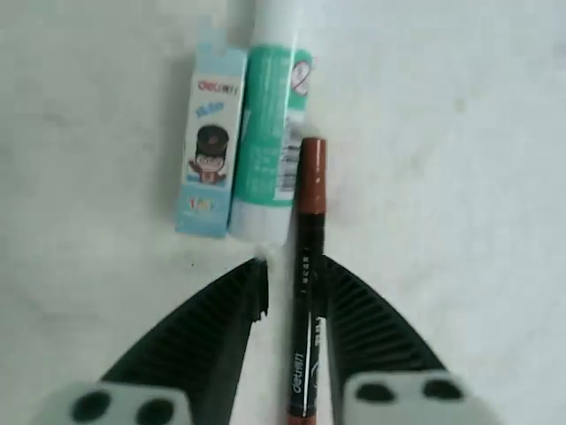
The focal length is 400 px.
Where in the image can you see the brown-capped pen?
(307, 266)

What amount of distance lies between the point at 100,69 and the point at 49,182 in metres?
0.043

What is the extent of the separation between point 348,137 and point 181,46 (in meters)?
0.066

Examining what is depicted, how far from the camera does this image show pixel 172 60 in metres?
0.137

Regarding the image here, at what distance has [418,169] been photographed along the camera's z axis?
15.1 centimetres

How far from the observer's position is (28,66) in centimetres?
13.4

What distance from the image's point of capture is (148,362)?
87 mm

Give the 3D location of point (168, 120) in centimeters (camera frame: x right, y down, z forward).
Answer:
(-4.3, -3.2, 14.0)

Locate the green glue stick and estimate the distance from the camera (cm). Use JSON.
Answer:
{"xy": [266, 169], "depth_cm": 12.2}

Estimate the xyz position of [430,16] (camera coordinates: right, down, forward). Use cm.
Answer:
(5.0, -7.0, 14.3)

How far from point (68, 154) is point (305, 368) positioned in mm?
116

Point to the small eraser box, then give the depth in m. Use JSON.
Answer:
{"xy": [210, 146], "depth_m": 0.124}

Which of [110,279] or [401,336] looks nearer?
[401,336]

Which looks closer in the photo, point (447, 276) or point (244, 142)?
point (244, 142)

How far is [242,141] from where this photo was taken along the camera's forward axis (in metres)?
0.125

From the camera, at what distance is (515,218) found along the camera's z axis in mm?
156

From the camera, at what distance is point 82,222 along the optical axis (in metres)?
0.142

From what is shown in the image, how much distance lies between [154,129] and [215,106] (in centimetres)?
3.1

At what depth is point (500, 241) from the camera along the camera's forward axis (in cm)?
15.7

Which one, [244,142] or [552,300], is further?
[552,300]
